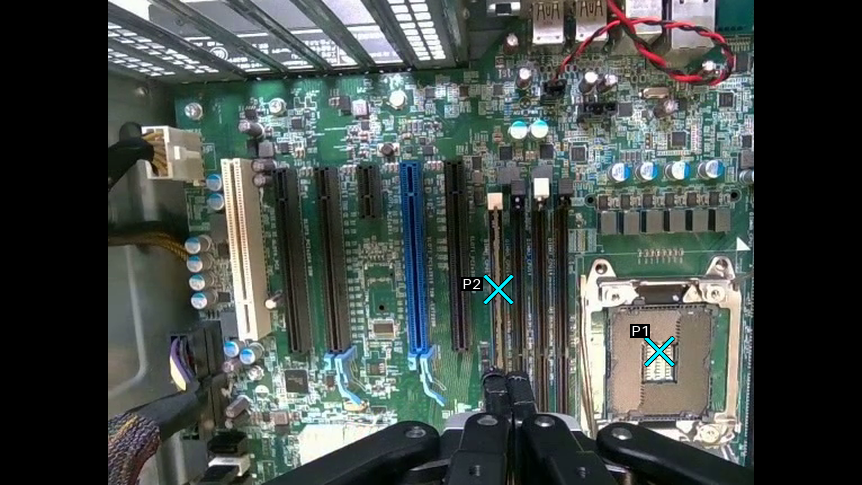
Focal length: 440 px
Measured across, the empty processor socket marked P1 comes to 4.7 centimeters.
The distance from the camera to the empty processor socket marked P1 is 21.3 centimeters.
